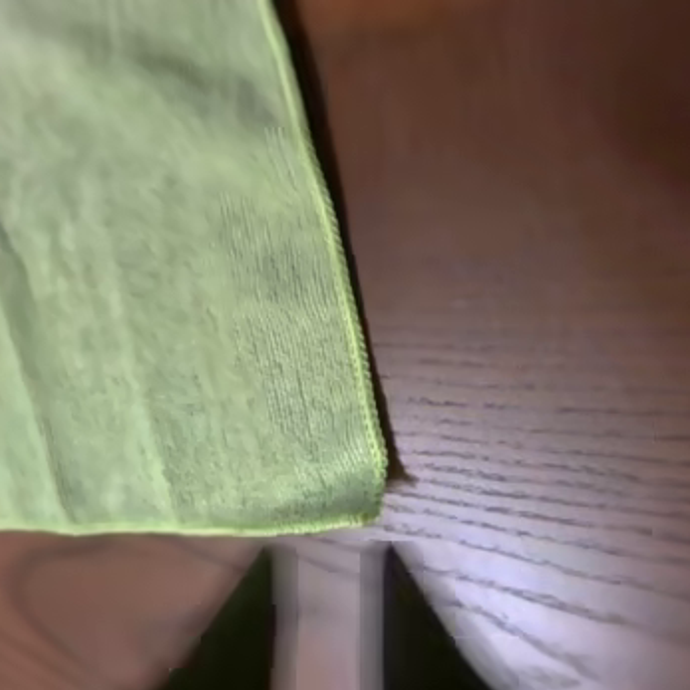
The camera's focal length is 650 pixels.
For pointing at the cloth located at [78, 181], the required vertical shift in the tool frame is up.
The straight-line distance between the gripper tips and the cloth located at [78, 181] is 20.4 centimetres.
